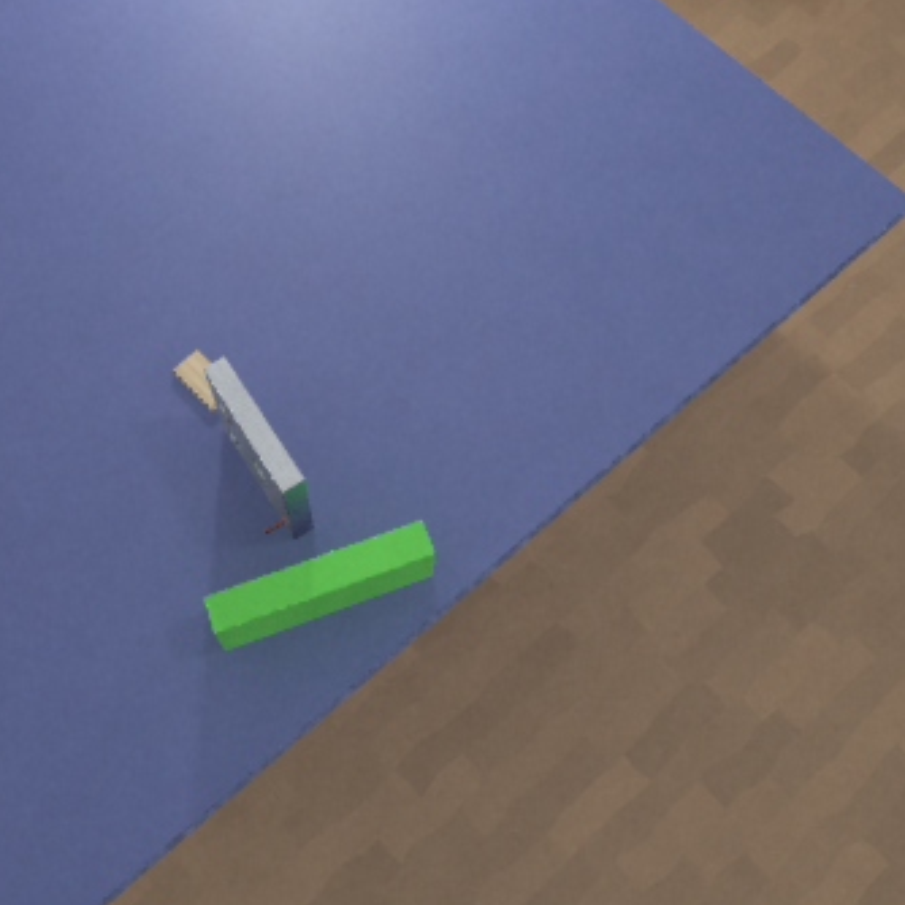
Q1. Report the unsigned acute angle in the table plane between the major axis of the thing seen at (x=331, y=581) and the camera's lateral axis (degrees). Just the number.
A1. 22

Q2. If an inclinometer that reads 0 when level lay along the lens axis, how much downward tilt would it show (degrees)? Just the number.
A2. 68

